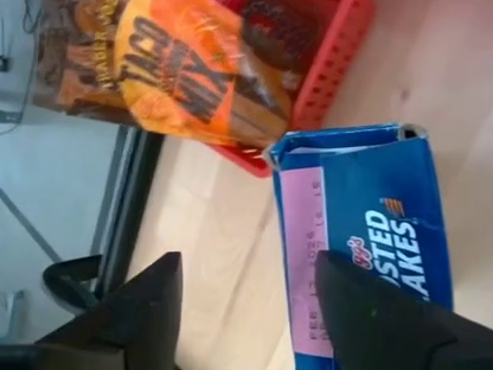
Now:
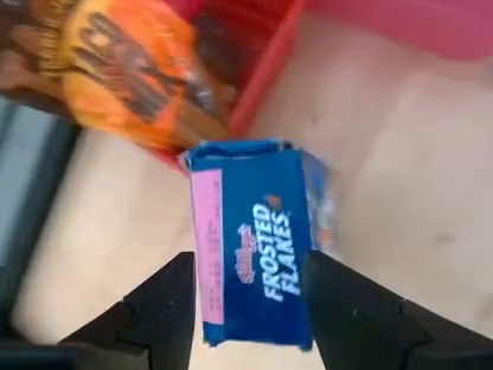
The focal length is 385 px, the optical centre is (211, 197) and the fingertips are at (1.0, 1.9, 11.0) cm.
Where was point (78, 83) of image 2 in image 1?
[135, 90]
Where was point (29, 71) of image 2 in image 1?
[88, 85]
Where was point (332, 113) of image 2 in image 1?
[426, 84]
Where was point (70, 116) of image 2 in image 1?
[133, 122]
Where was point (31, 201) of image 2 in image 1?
[127, 196]
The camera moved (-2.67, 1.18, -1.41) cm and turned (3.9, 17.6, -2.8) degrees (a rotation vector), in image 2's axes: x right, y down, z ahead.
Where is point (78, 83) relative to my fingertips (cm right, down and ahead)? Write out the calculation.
Match in image 1: (135, 90)
Lens distortion: small
With the camera's turn undone = (135, 90) rotated by (-3.9, -17.6, 2.8) degrees = (8, 100)
Disparity in x = 8 - 78 = -70 px
Pixels from centre = 8 - 211 = -203 px
Depth = (focal length × move right - pixels from centre × move ahead) / disparity = (385 × (-2.67) - (-203) × (-1.41)) / (-70) = (-1027.95 - 286.23) / (-70) = -1314.18 / (-70) = 18.8 cm
Right of the camera = (x - centre x) × depth / focal length = (78 - 211) × 18.8 / 385 = -6.5 cm
Down from the camera = (y - centre y) × depth / focal length = (83 - 197) × 18.8 / 385 = -5.6 cm
From the fingertips = (right, down, depth) - fingertips = (-6.5, -5.6, 18.8) - (1.0, 1.9, 11.0) = (-7.5, -7.5, 7.8) cm
Between the fingers? no
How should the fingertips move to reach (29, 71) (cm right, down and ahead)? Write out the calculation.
Match in image 1: (88, 85)
Lens distortion: small
With the camera's turn undone = (88, 85) rotated by (-3.9, -17.6, 2.8) degrees = (-51, 88)
Disparity in x = -51 - 29 = -80 px
Pixels from centre = -51 - 211 = -262 px
Depth = (focal length × move right - pixels from centre × move ahead) / disparity = (385 × (-2.67) - (-262) × (-1.41)) / (-80) = (-1027.95 - 369.42) / (-80) = -1397.37 / (-80) = 17.5 cm
Right of the camera = (x - centre x) × depth / focal length = (29 - 211) × 17.5 / 385 = -8.3 cm
Down from the camera = (y - centre y) × depth / focal length = (71 - 197) × 17.5 / 385 = -5.7 cm
From the fingertips = (right, down, depth) - fingertips = (-8.3, -5.7, 17.5) - (1.0, 1.9, 11.0) = (-9.3, -7.6, 6.5) cm
Between the fingers? no
